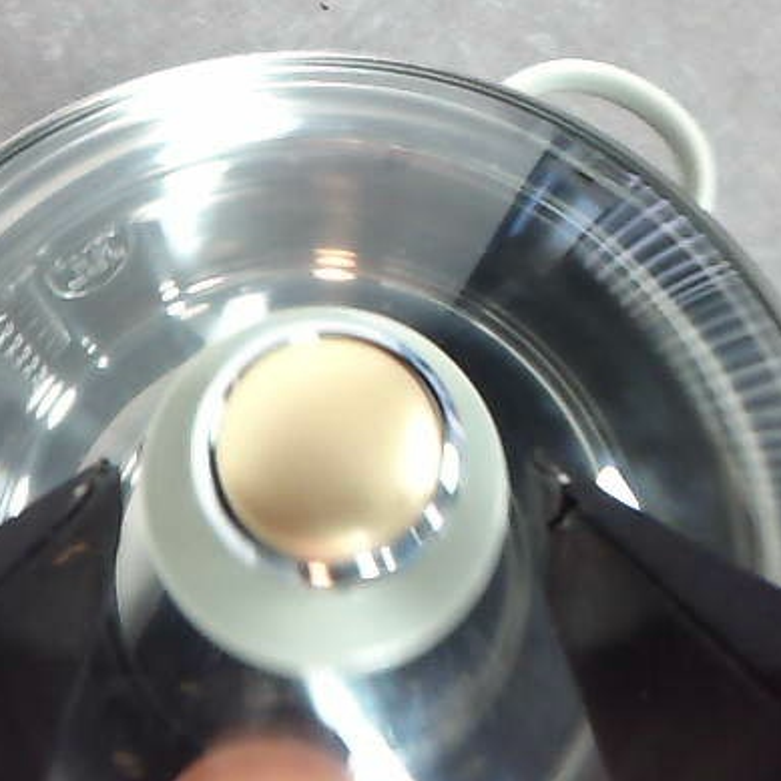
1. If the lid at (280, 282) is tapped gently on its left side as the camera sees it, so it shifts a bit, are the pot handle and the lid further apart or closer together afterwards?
closer together
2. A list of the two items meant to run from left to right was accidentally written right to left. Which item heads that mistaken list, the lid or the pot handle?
the pot handle
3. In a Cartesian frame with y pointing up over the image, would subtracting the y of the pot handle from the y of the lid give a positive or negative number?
negative
